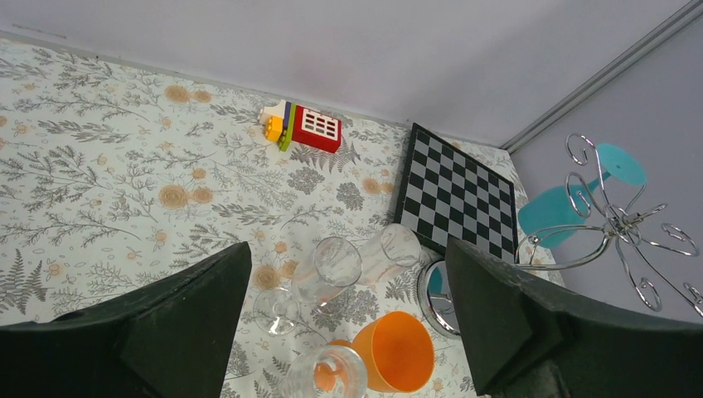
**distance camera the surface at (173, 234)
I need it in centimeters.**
The depth is 49.6 centimeters.

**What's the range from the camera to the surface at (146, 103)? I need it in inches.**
Its depth is about 22.6 inches.

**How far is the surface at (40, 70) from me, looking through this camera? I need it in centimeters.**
I'd say 52.1 centimeters.

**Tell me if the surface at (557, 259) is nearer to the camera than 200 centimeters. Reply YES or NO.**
YES.

